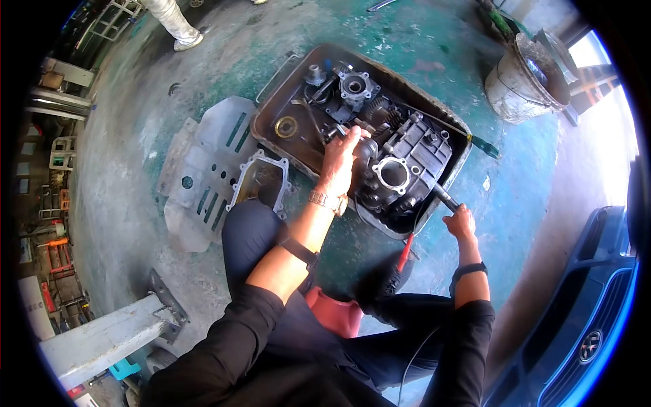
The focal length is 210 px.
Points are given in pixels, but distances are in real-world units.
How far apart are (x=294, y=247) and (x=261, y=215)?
0.263ft

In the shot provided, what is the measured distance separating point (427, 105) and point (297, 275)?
2.001 feet

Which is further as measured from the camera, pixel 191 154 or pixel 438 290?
pixel 191 154

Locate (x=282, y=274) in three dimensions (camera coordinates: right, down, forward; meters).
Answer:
(-0.068, 0.102, 0.306)

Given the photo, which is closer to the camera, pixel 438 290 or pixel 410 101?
pixel 410 101

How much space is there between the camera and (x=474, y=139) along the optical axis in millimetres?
488

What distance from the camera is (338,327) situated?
1.731 feet

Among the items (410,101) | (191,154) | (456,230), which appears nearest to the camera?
(456,230)

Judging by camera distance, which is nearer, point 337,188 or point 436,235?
point 337,188

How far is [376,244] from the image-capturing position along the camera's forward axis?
0.679 meters

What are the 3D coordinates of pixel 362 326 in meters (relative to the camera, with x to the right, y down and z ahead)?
(0.140, 0.458, 0.706)

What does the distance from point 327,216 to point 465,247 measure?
1.001ft

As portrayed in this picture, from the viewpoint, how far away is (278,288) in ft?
0.991

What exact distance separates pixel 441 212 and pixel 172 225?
108.3 centimetres

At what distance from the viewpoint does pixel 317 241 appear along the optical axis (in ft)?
1.128

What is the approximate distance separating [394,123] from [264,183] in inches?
18.43

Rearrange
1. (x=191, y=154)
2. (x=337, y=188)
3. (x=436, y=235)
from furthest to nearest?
1. (x=191, y=154)
2. (x=436, y=235)
3. (x=337, y=188)

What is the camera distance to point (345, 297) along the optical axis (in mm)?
700

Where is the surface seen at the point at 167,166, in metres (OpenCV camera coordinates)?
(-0.658, -0.171, 0.667)

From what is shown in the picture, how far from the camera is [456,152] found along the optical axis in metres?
0.557

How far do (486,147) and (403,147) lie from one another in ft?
0.943

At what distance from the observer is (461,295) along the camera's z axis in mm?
296

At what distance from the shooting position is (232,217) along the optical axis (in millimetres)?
334
